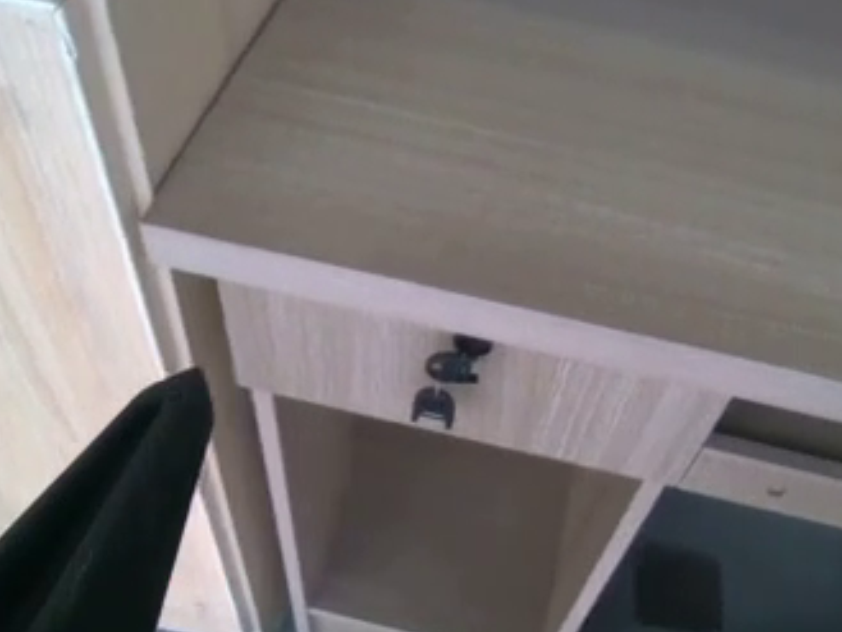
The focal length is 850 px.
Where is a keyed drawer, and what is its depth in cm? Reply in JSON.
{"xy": [595, 415], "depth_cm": 48.9}
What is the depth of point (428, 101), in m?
0.491
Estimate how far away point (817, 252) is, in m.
0.455
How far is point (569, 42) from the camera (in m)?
0.539
